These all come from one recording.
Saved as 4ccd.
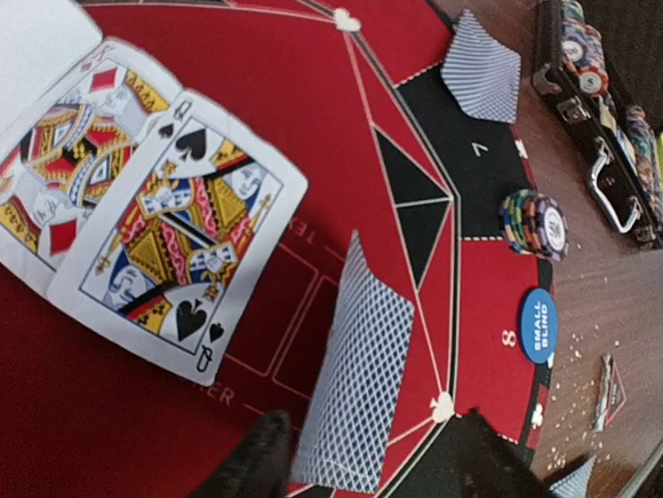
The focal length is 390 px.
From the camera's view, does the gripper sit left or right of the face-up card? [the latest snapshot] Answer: right
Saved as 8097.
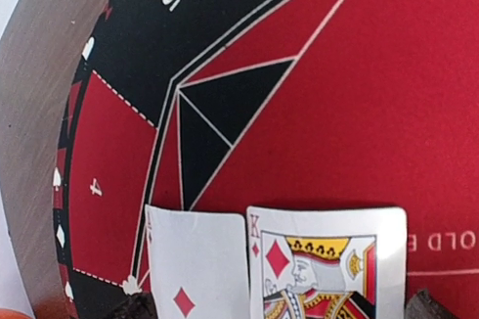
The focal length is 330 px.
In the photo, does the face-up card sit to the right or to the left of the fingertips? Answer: right
